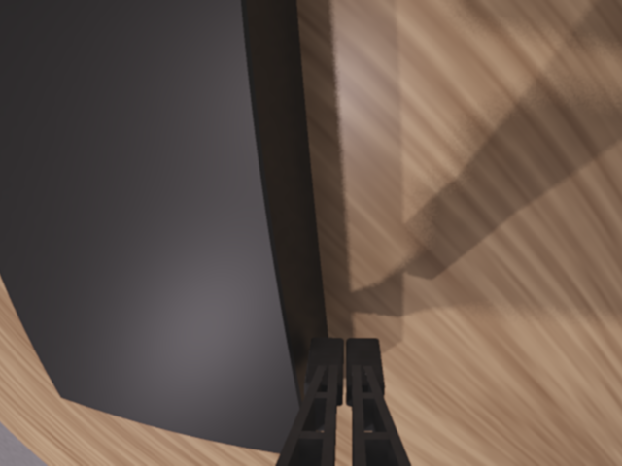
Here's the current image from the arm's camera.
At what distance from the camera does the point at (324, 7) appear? 10.4 centimeters
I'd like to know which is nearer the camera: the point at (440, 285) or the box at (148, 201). the box at (148, 201)
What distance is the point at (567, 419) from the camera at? 14.2 centimeters
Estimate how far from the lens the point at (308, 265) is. 12.3 centimeters
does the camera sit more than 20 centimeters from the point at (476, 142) nope
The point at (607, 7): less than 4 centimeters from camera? nope
